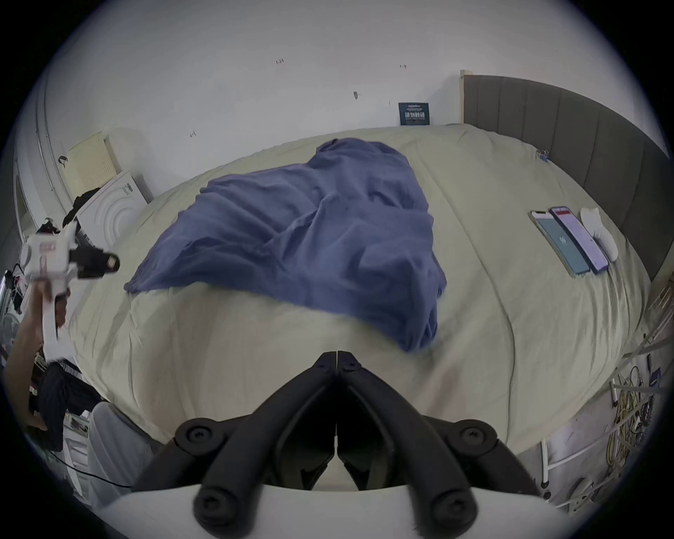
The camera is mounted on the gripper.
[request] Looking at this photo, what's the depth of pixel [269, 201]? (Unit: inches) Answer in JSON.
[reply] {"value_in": 13.8}
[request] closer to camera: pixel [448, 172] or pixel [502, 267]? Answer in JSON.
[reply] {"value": "pixel [502, 267]"}
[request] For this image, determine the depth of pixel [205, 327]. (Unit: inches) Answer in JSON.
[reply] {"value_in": 8.0}
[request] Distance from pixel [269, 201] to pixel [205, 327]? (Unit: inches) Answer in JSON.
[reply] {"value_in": 9.8}
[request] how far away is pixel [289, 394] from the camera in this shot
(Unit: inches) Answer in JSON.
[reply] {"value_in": 2.6}
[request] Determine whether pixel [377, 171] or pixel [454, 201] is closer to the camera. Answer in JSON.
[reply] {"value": "pixel [454, 201]"}
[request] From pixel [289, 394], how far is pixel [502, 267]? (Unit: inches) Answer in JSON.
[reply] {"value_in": 9.9}
